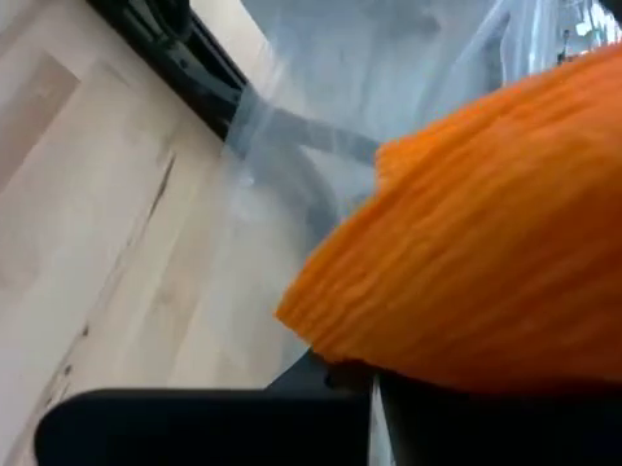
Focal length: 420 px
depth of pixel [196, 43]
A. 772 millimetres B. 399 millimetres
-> B
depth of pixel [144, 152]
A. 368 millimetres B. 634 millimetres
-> A
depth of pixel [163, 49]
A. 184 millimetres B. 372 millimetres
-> B
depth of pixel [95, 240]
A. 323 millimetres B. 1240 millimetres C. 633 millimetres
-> A
